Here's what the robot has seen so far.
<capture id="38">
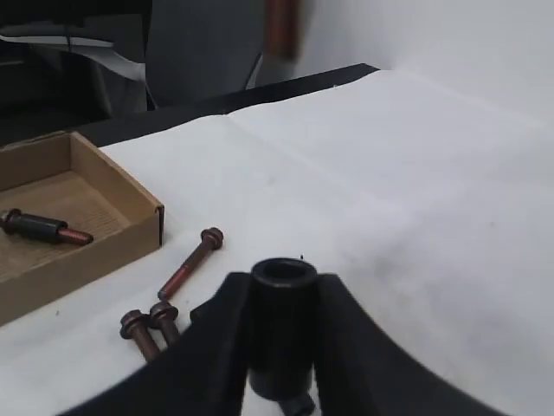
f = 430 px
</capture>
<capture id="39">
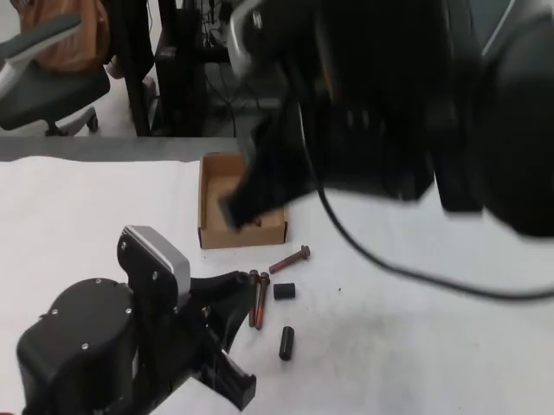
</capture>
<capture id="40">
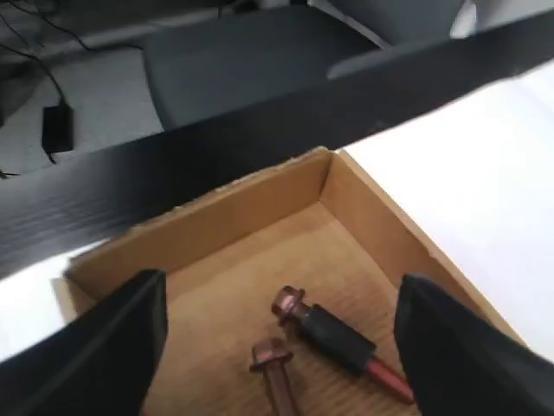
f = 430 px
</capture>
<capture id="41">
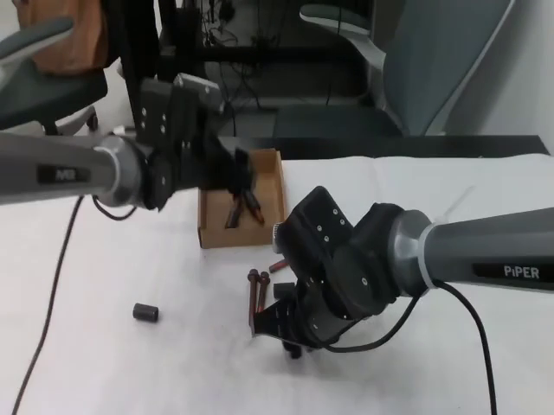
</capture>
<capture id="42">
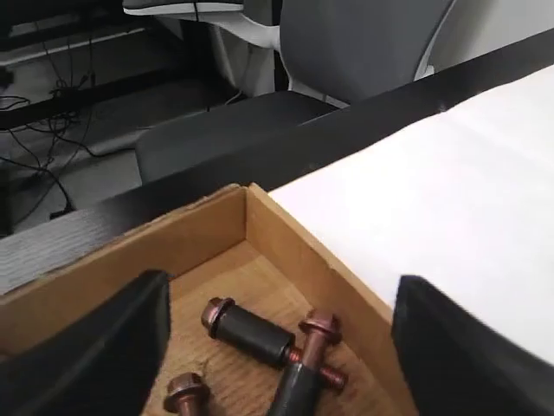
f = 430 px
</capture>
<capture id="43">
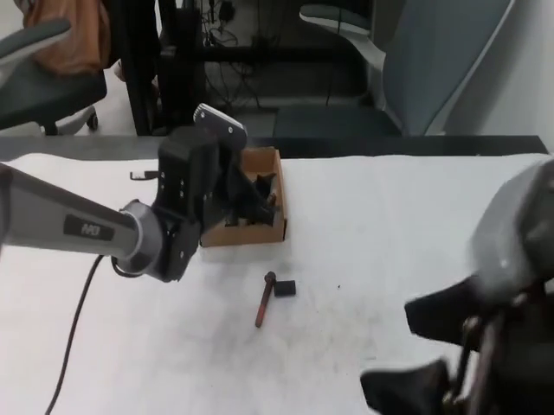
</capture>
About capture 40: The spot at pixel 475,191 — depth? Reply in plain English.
Somewhere near 279 mm.
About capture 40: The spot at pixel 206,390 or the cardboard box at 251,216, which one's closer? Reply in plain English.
It's the spot at pixel 206,390.
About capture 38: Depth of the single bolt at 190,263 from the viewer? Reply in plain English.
329 mm, roughly.
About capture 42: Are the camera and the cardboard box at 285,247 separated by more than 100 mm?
Yes
